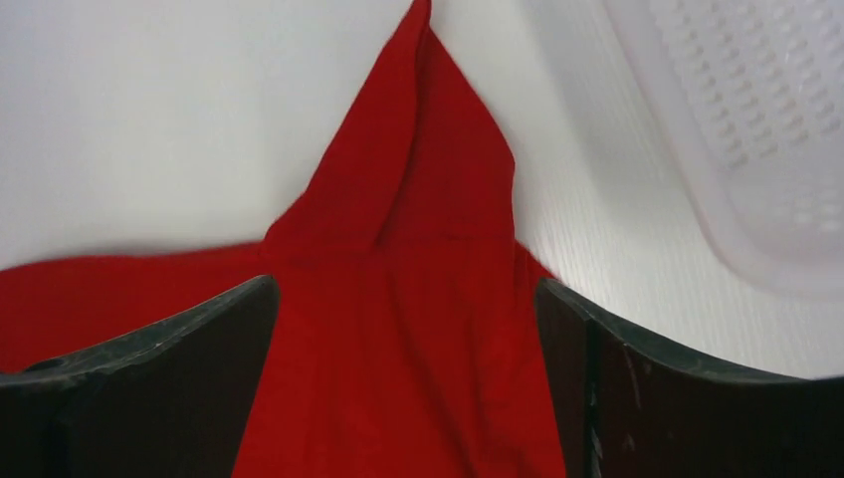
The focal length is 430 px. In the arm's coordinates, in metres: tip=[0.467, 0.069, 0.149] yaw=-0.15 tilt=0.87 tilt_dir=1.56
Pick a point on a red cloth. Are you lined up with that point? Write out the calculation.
Red cloth: at (402, 390)
Spot straight below the gripper: (443, 260)
Offset right in the image ≈ -0.028 m
Offset up in the image ≈ -0.085 m
Image right, in the arm's axes = (cos(yaw), sin(yaw)) = (cos(-0.15), sin(-0.15)) = (0.989, -0.149)
Image up, in the arm's axes = (-sin(yaw), cos(yaw)) = (0.149, 0.989)
Move = offset right · image right + offset up · image up = -0.028 · (0.989, -0.149) + (-0.085) · (0.149, 0.989) = (-0.040, -0.080) m
Target = tip + move = (0.467, 0.069) + (-0.040, -0.080) = (0.427, -0.011) m
Distance to move = √((-0.040)² + (-0.080)²) = 0.089 m
Lined up (within 0.02 m)? 0.089 ≥ 0.02, so no
